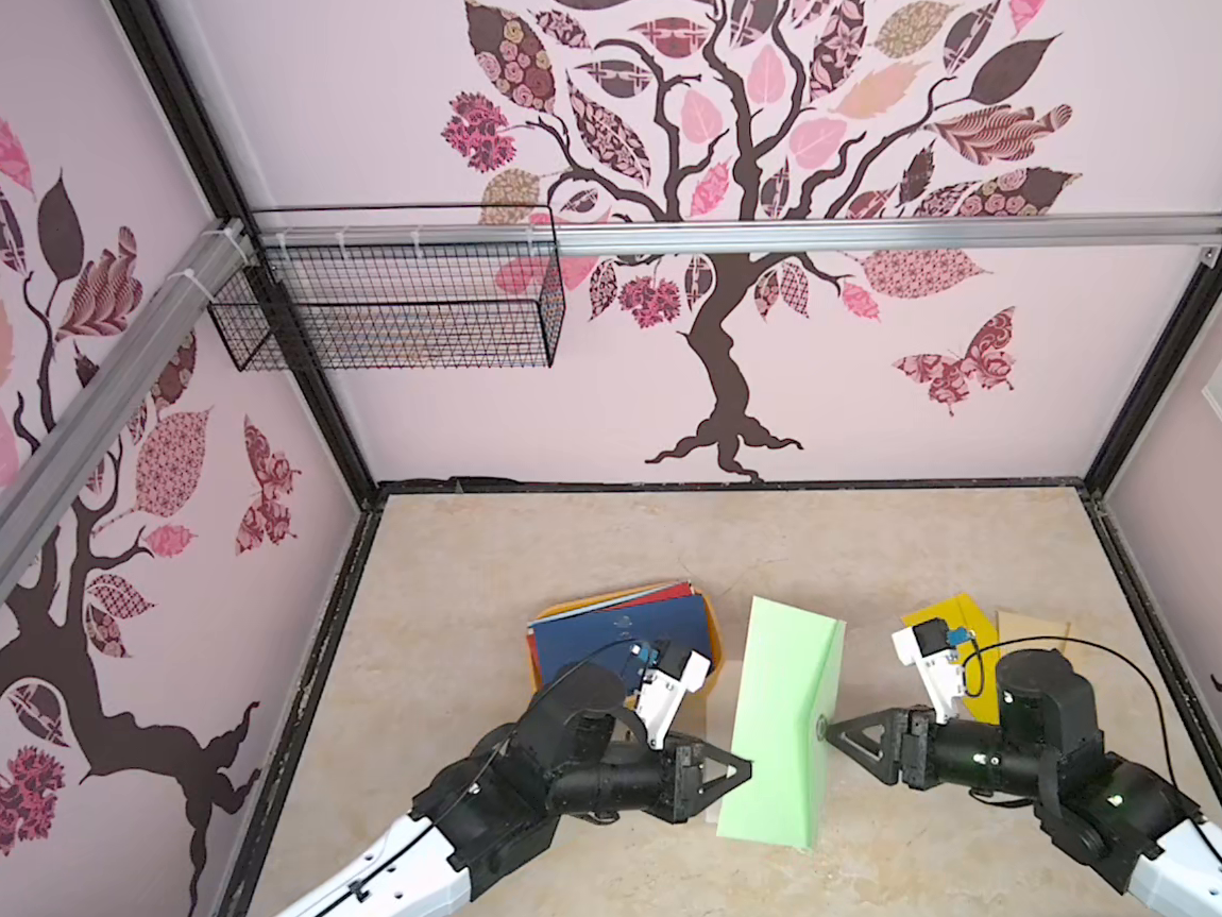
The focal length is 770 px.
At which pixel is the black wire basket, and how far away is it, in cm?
(272, 315), 100.0 cm
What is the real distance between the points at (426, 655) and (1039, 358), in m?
0.962
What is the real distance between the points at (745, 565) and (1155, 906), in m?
0.690
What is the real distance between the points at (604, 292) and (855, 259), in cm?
33.7
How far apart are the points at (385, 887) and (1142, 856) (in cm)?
50.6
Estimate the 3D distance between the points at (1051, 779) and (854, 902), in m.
0.335
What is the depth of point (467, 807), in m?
0.533
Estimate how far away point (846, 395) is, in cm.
117.6
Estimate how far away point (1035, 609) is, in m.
1.085
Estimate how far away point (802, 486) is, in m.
1.268
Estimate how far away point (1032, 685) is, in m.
0.588
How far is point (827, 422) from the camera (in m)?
1.204
